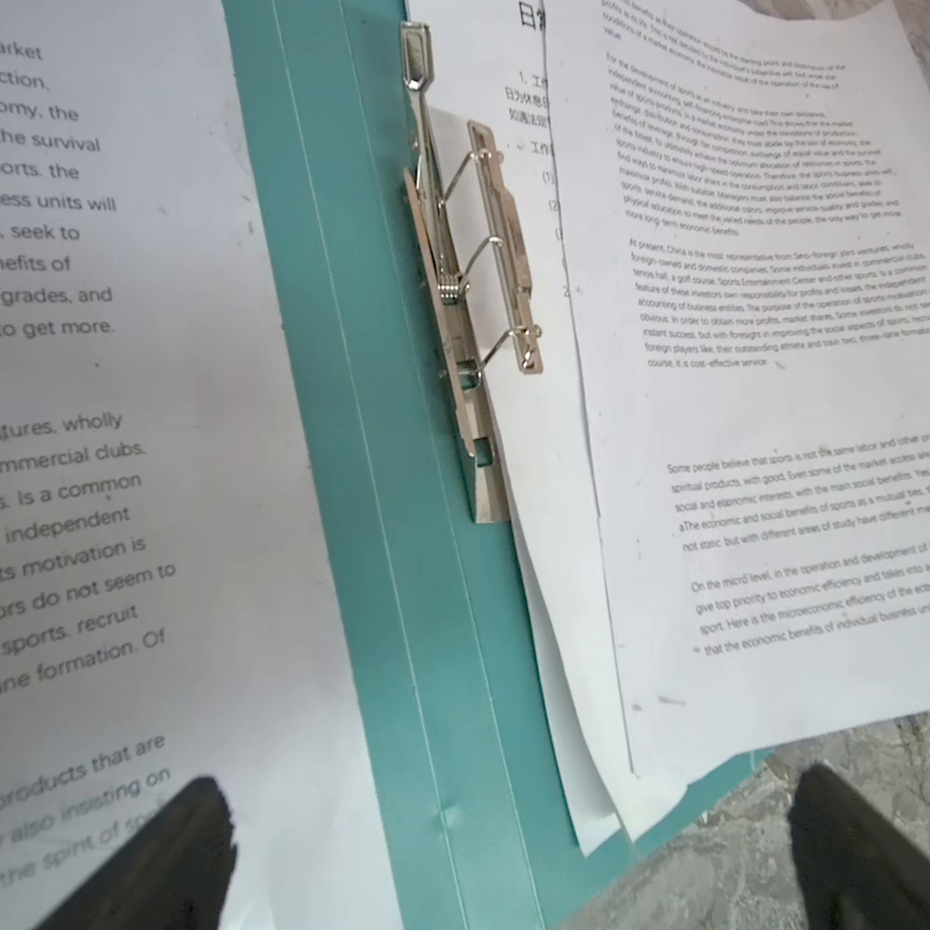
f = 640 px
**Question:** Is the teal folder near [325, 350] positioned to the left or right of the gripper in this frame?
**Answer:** left

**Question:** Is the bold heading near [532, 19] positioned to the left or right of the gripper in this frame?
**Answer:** right

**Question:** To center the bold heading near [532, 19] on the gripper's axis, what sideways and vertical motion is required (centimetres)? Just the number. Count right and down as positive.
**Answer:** [1.1, -11.1]

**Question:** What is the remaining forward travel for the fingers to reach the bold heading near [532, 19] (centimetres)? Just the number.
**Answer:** 21.0

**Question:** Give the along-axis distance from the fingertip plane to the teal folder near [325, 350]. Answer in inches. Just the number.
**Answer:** 3.9

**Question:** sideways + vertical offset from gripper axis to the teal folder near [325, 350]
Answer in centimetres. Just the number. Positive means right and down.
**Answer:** [-4.7, -3.2]

